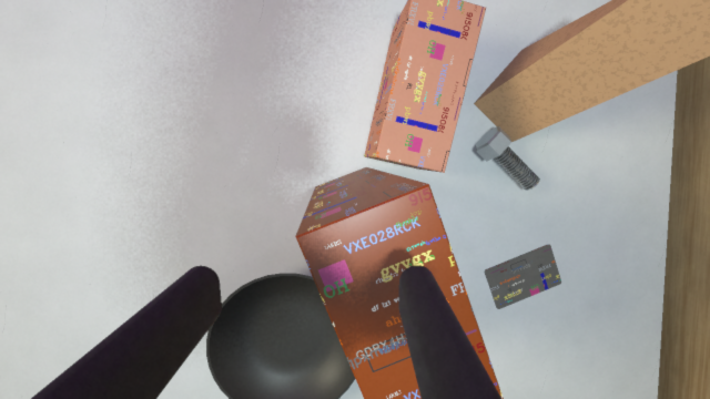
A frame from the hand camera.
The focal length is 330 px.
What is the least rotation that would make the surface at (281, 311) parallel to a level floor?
~0 degrees.

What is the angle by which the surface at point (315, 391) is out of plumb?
~46 degrees.

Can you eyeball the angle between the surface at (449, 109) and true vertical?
~90 degrees.

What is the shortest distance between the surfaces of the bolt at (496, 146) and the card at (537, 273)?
~7.8 centimeters.

